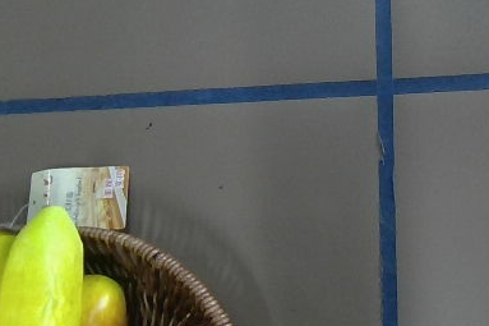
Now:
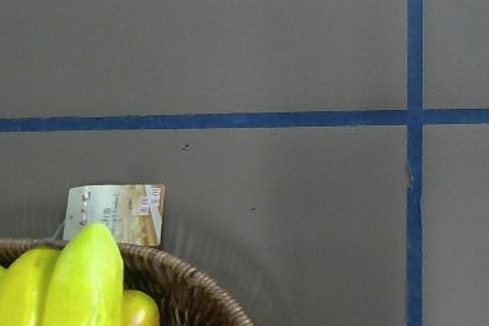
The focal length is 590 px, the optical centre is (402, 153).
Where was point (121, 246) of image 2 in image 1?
[81, 229]
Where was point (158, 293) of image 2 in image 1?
[126, 277]
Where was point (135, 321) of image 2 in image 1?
[98, 306]
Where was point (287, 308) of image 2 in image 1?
[259, 289]
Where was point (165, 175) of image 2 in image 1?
[129, 156]
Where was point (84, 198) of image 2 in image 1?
[47, 182]
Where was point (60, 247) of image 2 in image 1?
[16, 232]
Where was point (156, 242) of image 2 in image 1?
[121, 225]
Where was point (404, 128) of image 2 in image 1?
[373, 99]
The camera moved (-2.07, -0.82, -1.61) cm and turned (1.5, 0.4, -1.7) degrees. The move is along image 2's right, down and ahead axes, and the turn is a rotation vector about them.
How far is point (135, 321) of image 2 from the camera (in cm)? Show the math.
Same point in image 1: (98, 306)
Lens distortion: small
Without the rotation = (98, 306) rotated by (-1.5, -0.4, 1.7) degrees = (86, 314)
Parallax in x = 86 − 135 = -49 px
Pixels from centre = 86 − 402 = -316 px
Depth = (focal length × move right − pixels from centre × move ahead) ÷ parallax = (590 × (-2.07) − (-316) × (-1.61)) ÷ (-49) = (-1221.3 − 508.76) ÷ (-49) = -1730.06 ÷ (-49) = 35.3 cm
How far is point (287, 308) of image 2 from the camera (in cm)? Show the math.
Same point in image 1: (259, 289)
Lens distortion: small
Without the rotation = (259, 289) rotated by (-1.5, -0.4, 1.7) degrees = (249, 301)
Parallax in x = 249 − 287 = -38 px
Pixels from centre = 249 − 402 = -153 px
Depth = (focal length × move right − pixels from centre × move ahead) ÷ parallax = (590 × (-2.07) − (-153) × (-1.61)) ÷ (-38) = (-1221.3 − 246.33) ÷ (-38) = -1467.63 ÷ (-38) = 38.6 cm
